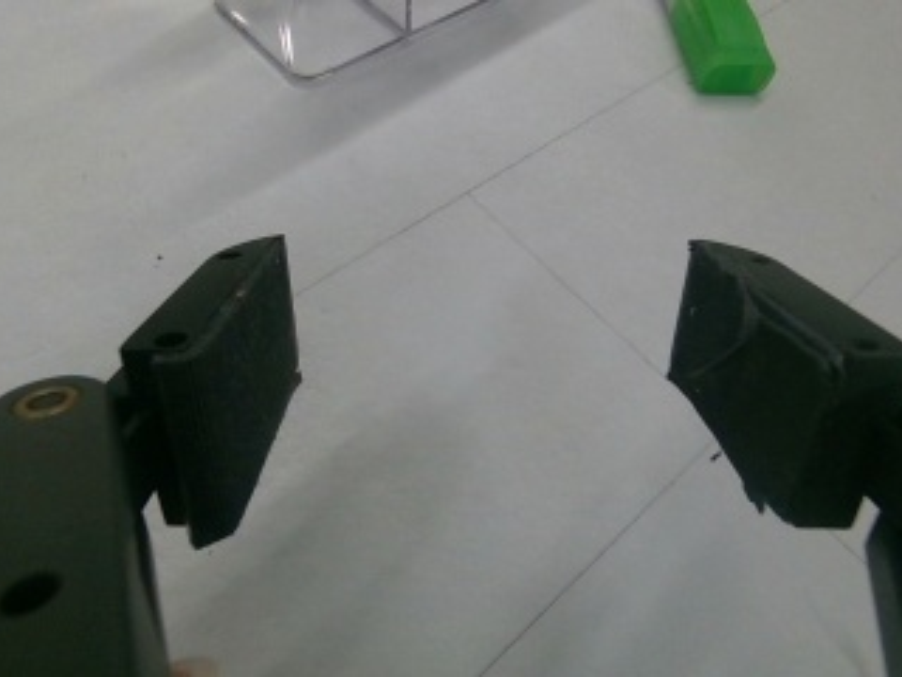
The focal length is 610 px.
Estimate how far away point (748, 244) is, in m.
0.173
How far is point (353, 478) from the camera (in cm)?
13.4
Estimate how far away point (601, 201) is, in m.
0.178
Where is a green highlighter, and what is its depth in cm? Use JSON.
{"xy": [717, 29], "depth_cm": 20.1}
